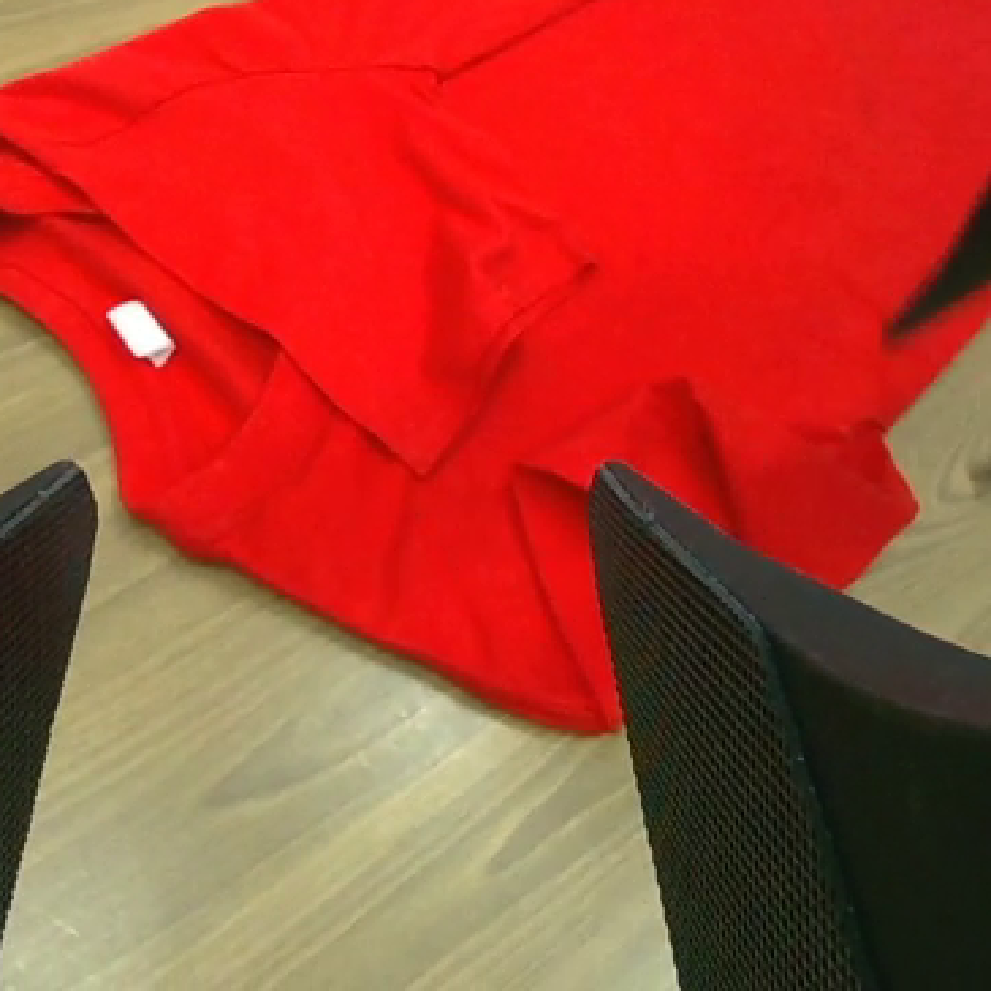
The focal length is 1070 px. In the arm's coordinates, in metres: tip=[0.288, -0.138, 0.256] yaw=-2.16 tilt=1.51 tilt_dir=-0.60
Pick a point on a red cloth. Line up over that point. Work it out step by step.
Red cloth: at (579, 177)
Where the gripper would land: (260, 848)
Gap right in the image ≈ 0.137 m
Gap up in the image ≈ 0.308 m
Image right, in the arm's axes = (cos(yaw), sin(yaw)) = (cos(-2.16), sin(-2.16)) = (-0.556, -0.831)
Image up, in the arm's axes = (-sin(yaw), cos(yaw)) = (0.831, -0.556)
Move = gap right × image right + gap up × image up = 0.137 × (-0.556, -0.831) + 0.308 × (0.831, -0.556) = (0.180, -0.285) m
Target = tip + move = (0.288, -0.138) + (0.180, -0.285) = (0.468, -0.423) m
Length of the move = √(0.180² + (-0.285)²) = 0.337 m
Lined up before moving (within 0.02 m)? 0.337 ≥ 0.02, so no
